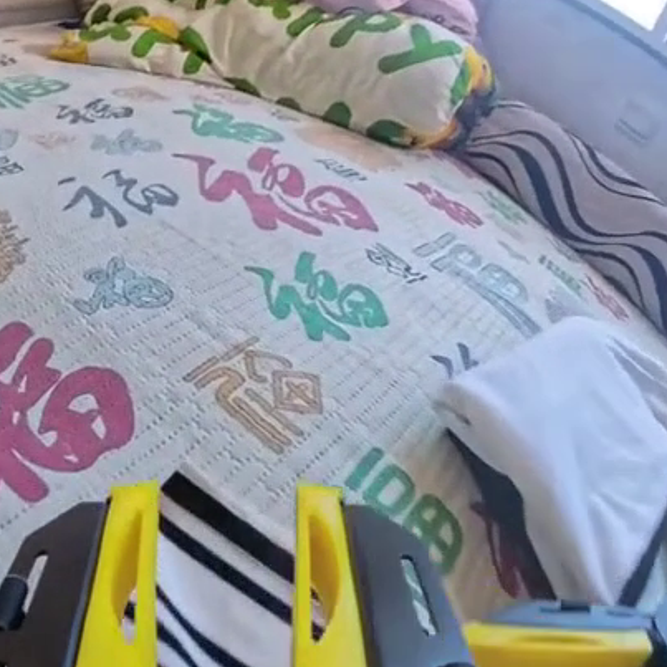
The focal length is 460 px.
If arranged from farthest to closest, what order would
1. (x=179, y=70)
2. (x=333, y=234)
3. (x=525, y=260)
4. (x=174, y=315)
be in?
1. (x=179, y=70)
2. (x=525, y=260)
3. (x=333, y=234)
4. (x=174, y=315)

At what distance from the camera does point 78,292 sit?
32.0cm

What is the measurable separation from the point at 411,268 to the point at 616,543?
1.131ft

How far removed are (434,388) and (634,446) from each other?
177 millimetres

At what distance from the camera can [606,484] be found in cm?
29.7

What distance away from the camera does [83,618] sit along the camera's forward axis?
0.200 ft

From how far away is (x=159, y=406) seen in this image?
272 mm

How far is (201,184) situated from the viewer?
50.7cm

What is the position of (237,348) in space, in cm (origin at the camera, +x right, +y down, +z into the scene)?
(-6.8, 1.0, 33.1)

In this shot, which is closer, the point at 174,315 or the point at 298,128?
the point at 174,315

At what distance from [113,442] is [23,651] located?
20.4 cm

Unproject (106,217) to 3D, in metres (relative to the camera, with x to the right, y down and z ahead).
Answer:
(-0.203, -0.118, 0.404)

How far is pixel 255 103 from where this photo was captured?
0.876 meters

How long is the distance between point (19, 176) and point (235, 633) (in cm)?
49.6

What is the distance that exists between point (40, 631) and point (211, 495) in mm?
189

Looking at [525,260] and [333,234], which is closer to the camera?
[333,234]

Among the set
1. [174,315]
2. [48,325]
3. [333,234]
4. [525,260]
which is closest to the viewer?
[48,325]

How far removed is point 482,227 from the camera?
2.544ft

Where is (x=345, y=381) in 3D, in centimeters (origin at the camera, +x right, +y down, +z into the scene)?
(0.9, 3.4, 34.4)

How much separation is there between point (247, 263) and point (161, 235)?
0.082 meters

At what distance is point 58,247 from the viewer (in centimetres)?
35.2

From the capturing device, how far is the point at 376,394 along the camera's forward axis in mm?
346
